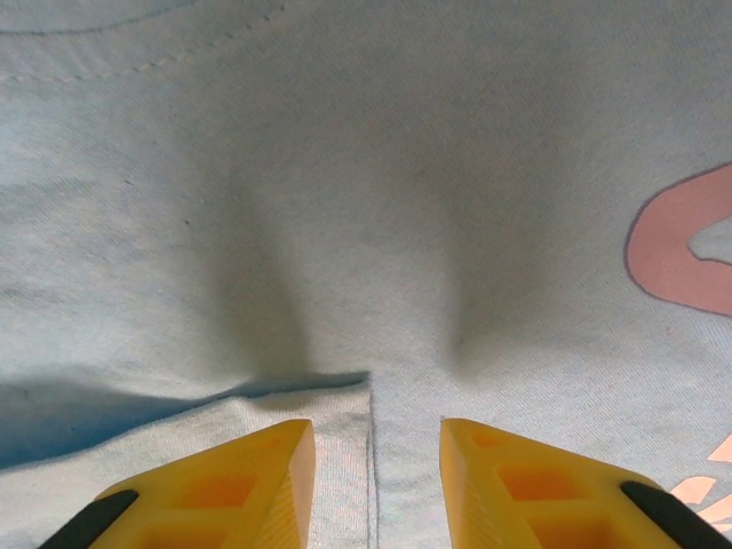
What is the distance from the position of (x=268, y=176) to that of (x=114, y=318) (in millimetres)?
46

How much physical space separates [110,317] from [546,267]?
0.093 metres

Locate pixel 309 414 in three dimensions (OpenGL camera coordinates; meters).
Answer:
(-0.015, -0.034, -0.109)

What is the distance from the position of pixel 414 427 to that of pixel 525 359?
0.033 m

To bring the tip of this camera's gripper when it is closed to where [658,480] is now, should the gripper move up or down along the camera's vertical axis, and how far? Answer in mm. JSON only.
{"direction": "down", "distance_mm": 26}

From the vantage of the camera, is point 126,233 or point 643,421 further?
point 643,421

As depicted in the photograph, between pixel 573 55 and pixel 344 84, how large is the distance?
39 mm

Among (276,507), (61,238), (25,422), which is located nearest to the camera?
(276,507)

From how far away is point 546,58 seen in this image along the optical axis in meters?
0.075

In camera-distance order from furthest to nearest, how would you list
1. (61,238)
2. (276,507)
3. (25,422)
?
(25,422), (61,238), (276,507)

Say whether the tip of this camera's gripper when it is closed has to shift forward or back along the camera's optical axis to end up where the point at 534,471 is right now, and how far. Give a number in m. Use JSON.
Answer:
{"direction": "back", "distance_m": 0.023}

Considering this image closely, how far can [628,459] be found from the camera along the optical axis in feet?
0.408

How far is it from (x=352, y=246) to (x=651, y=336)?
7.4 cm

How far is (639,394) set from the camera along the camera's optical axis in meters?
0.113

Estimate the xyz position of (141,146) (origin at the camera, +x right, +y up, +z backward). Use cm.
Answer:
(-4.0, 2.3, -7.8)

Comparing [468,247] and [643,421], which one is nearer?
[468,247]

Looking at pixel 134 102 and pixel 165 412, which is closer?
pixel 134 102

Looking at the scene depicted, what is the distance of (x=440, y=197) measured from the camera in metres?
0.085

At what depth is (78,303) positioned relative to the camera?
92 mm

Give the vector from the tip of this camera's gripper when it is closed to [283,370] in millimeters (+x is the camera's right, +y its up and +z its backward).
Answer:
(-22, 13, -9)

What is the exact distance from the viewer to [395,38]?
72 millimetres

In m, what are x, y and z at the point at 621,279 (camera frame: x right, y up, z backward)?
(0.055, -0.001, -0.096)

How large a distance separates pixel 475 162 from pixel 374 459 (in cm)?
8.0

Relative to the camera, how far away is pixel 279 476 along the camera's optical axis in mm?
67

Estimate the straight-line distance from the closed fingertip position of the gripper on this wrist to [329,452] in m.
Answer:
0.028

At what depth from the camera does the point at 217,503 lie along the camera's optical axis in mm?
72

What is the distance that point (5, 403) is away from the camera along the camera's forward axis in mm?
102
